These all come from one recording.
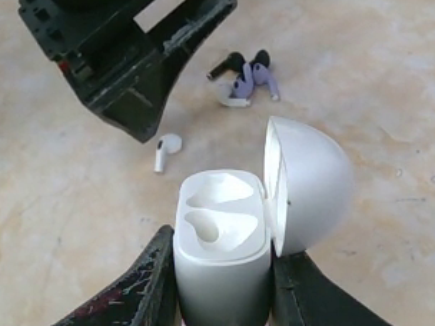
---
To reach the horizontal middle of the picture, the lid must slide left.
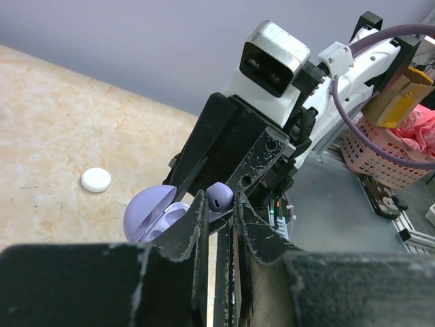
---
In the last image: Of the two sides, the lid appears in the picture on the left.
